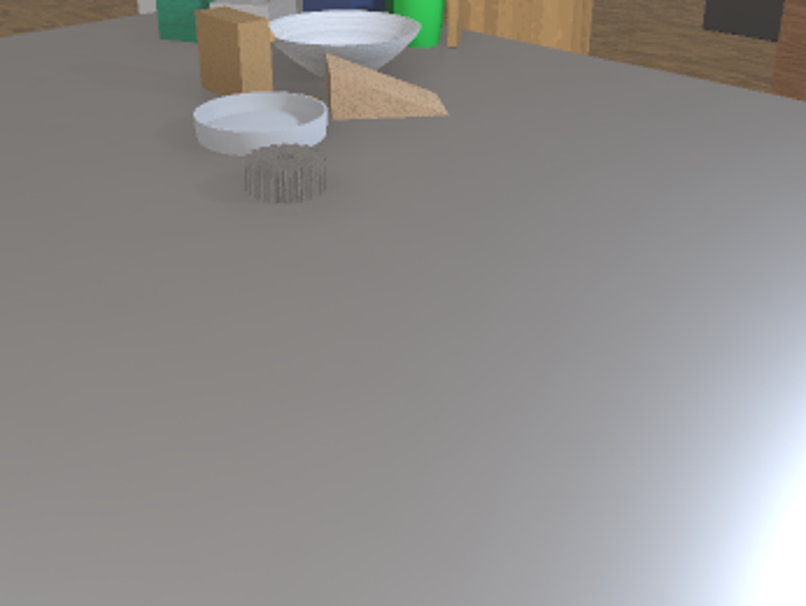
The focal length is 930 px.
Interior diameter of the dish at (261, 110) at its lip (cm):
9.1
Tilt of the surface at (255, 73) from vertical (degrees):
0
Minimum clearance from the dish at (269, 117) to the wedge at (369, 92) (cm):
1.1
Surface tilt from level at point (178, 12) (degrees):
90
